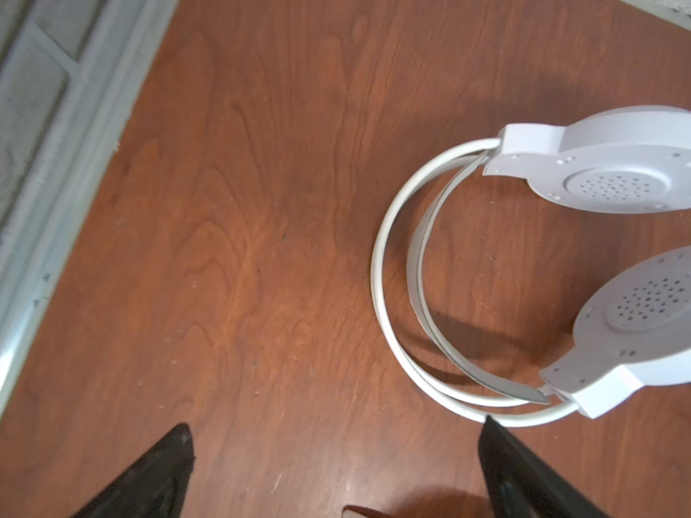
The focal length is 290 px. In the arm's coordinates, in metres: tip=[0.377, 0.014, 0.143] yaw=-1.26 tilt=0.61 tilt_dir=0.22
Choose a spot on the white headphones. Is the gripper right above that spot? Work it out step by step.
White headphones: pixel (668, 324)
Spot straight below the gripper: (324, 365)
Offset right in the picture ~ 0.196 m
Offset up in the picture ~ 0.029 m
Picture right, in the arm's axes = (cos(yaw), sin(yaw)) = (cos(-1.26), sin(-1.26)) = (0.306, -0.952)
Picture up, in the arm's axes = (-sin(yaw), cos(yaw)) = (0.952, 0.306)
Move = offset right * picture right + offset up * picture up = 0.196 * (0.306, -0.952) + 0.029 * (0.952, 0.306) = (0.088, -0.178) m
New position = tip + move = (0.377, 0.014) + (0.088, -0.178) = (0.465, -0.164) m
Length of the move = sqrt(0.088**2 + (-0.178)**2) = 0.199 m
Lined up (within 0.02 m)? 0.199 >= 0.02, so no
